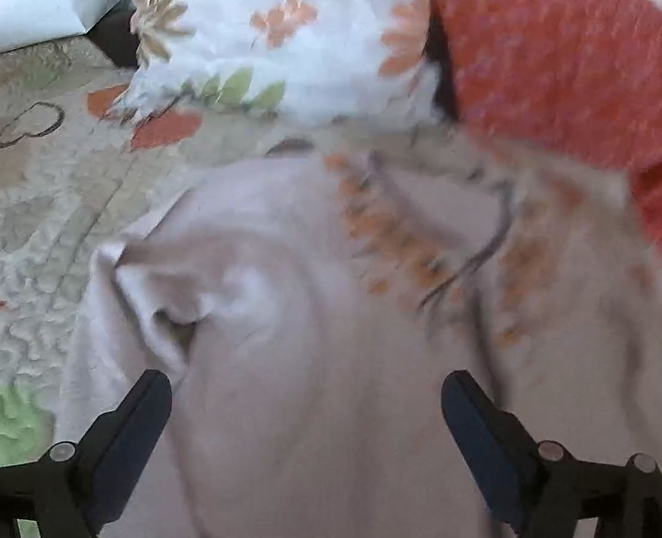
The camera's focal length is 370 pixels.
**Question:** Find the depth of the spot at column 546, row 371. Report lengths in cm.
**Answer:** 26.4

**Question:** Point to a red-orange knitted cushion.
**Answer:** column 570, row 55

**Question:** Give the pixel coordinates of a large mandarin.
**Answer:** no large mandarin in this image

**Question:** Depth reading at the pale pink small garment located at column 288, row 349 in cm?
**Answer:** 23.5

